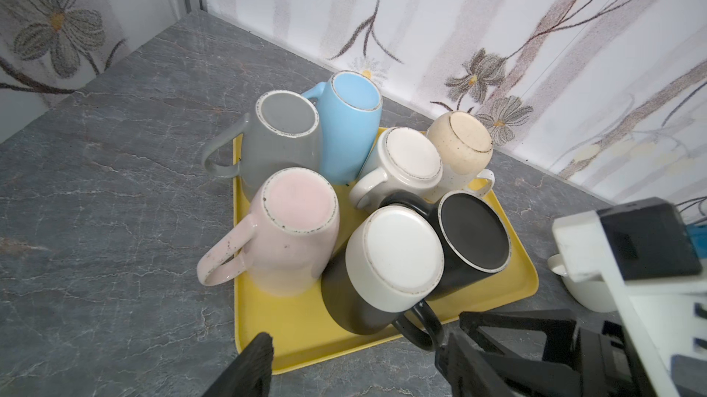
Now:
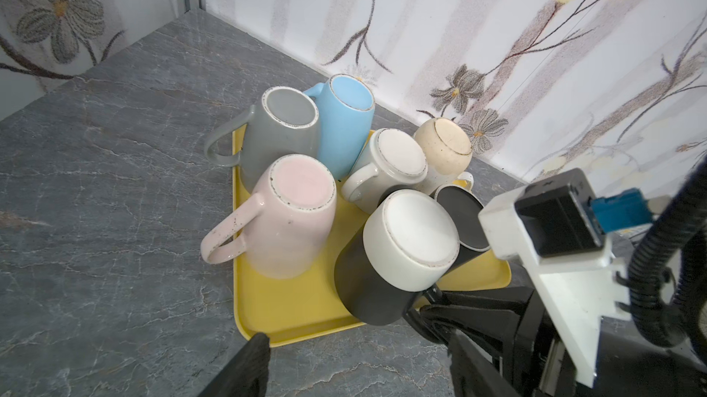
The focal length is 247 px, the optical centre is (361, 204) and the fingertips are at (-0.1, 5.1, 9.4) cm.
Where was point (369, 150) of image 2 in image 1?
[377, 153]
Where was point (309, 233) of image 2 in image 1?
[308, 253]
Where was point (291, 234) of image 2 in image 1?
[289, 256]
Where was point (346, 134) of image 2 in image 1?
[351, 136]
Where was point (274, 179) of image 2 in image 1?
[267, 199]
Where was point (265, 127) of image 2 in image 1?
[260, 137]
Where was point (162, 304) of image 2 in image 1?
[162, 328]
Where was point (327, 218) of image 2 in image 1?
[329, 236]
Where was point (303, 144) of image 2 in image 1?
[302, 153]
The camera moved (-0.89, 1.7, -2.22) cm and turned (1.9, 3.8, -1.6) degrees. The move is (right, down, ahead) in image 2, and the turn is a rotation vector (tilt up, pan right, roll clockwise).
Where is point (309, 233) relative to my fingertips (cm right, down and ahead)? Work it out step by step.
In image 1: (308, 253)
Lens distortion: small
Without the rotation = (308, 253) rotated by (-1.9, -3.8, 1.6) degrees = (289, 261)
Parallax in y = 261 - 233 = 28 px
Pixels from centre = 261 - 204 = 57 px
Depth = (focal length * move down - pixels from centre * move ahead) / parallax = (247 * 1.7 - 57 * (-2.22)) / 28 = (419.9 - (-126.54)) / 28 = 546.44 / 28 = 19.5 cm
Right of the camera ~ -4.1 cm
Down from the camera ~ 2.1 cm
Offset = (right, down, depth) - fingertips = (-4.1, 2.1, 19.5) - (-0.1, 5.1, 9.4) = (-4.0, -3.0, 10.1) cm
Is that point where the fingertips would close? no
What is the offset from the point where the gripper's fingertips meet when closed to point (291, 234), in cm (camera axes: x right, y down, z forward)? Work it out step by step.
In image 1: (289, 256)
Lens distortion: small
Without the rotation = (289, 256) rotated by (-1.9, -3.8, 1.6) degrees = (269, 264)
Parallax in y = 264 - 234 = 30 px
Pixels from centre = 264 - 204 = 60 px
Depth = (focal length * move down - pixels from centre * move ahead) / parallax = (247 * 1.7 - 60 * (-2.22)) / 30 = (419.9 - (-133.2)) / 30 = 553.1 / 30 = 18.4 cm
Right of the camera ~ -5.3 cm
Down from the camera ~ 2.1 cm
Offset = (right, down, depth) - fingertips = (-5.3, 2.1, 18.4) - (-0.1, 5.1, 9.4) = (-5.2, -3.0, 9.0) cm
Is that point where the fingertips would close? no
